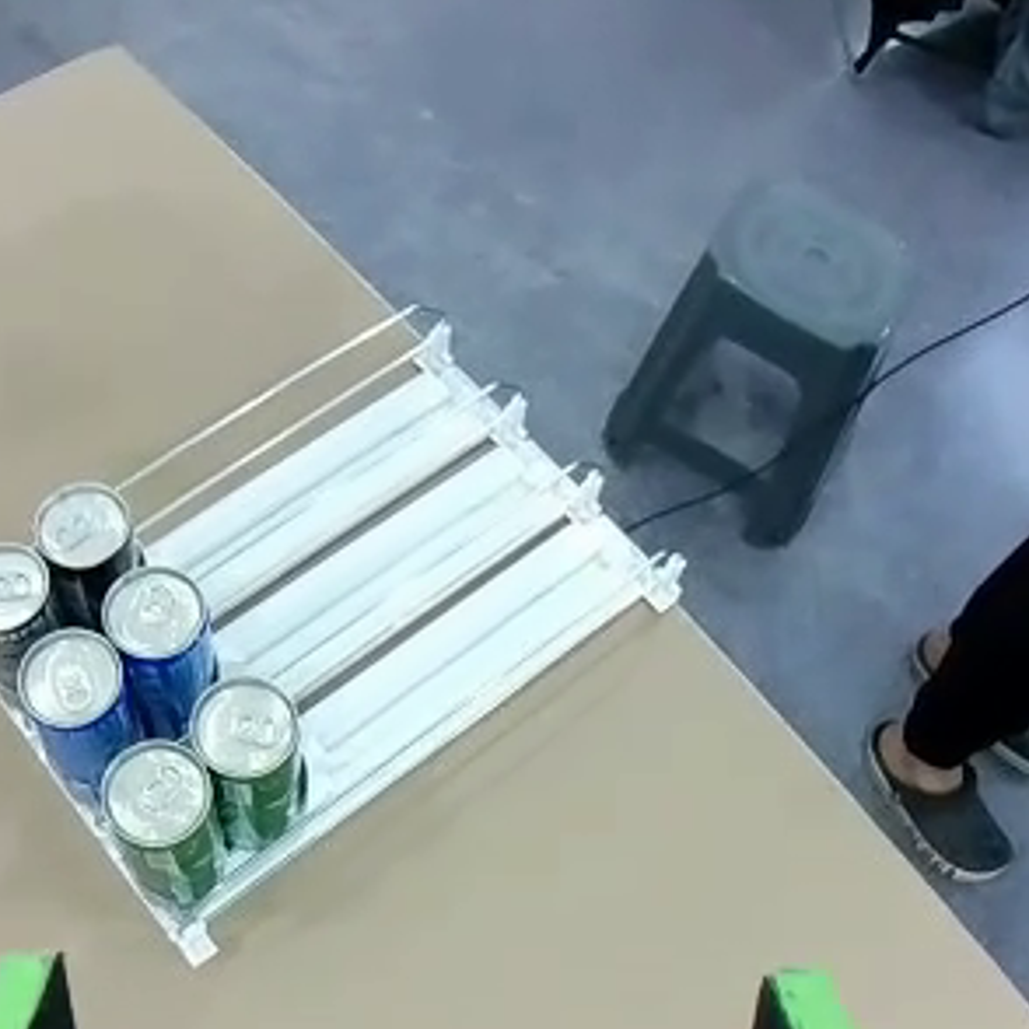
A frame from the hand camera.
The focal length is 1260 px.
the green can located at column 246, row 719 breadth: 4.3 cm
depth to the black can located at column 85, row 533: 64.7 cm
